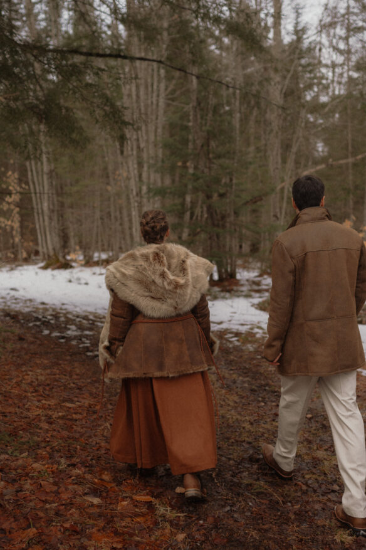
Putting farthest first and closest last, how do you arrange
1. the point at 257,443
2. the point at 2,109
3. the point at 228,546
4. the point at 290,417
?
the point at 2,109
the point at 257,443
the point at 290,417
the point at 228,546

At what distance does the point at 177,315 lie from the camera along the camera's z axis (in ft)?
10.2

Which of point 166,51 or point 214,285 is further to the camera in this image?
point 214,285

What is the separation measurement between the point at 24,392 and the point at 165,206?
7534 millimetres

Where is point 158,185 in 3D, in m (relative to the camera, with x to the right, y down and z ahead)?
(-0.72, -2.61, 12.39)

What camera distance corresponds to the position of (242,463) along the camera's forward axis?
3.66 metres

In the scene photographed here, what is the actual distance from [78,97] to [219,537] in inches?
216

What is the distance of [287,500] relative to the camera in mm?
3118

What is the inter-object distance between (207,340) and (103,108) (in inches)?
164

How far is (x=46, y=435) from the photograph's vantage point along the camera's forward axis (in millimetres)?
3868

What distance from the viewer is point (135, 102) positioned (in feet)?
38.2

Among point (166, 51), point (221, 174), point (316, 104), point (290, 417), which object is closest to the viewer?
point (290, 417)

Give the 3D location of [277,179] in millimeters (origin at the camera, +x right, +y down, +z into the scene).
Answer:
(2860, -2873, 12925)

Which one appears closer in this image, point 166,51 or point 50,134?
point 50,134

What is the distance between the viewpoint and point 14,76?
5307 millimetres

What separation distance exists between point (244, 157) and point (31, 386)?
854 cm

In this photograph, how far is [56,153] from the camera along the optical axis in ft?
23.7

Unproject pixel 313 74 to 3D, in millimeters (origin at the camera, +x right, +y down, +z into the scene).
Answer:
(5402, -8313, 17861)

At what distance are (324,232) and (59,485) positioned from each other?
2563 millimetres

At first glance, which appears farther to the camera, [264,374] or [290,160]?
[290,160]

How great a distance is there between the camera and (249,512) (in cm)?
294

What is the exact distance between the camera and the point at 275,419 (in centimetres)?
471

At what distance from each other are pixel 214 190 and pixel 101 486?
907 centimetres
